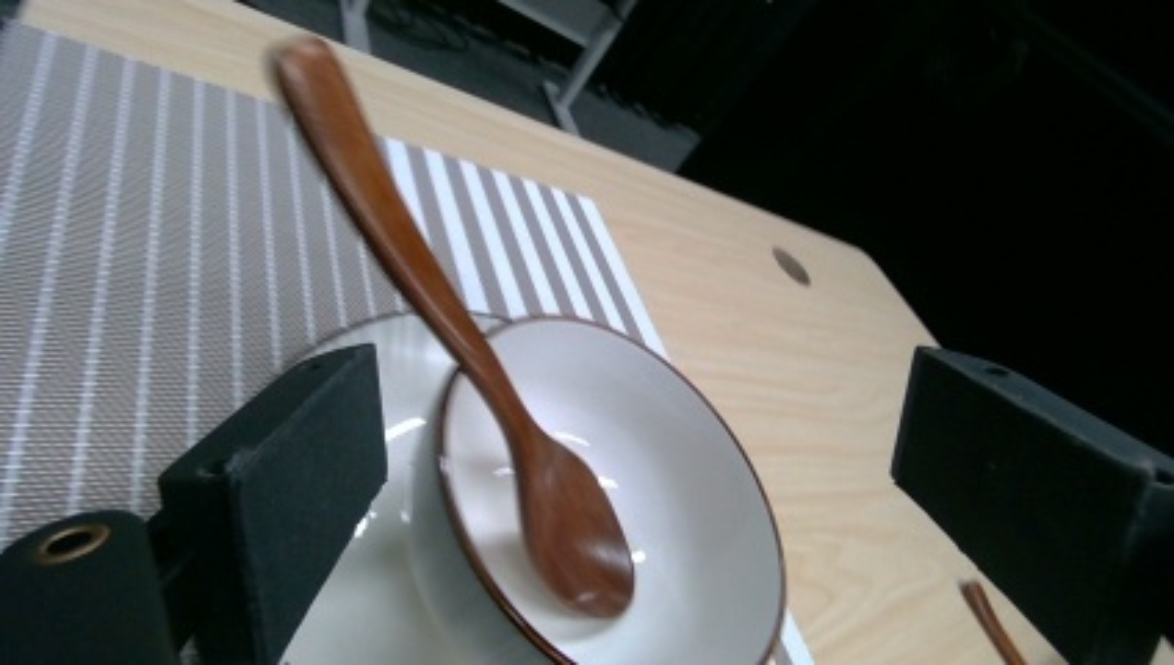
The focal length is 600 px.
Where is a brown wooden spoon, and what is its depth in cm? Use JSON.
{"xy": [577, 544], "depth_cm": 18.6}
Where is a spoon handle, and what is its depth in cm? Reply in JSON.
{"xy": [311, 76], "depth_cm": 11.8}
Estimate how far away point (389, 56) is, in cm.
178.1
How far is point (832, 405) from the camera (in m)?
0.445
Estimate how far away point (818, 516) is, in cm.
34.5
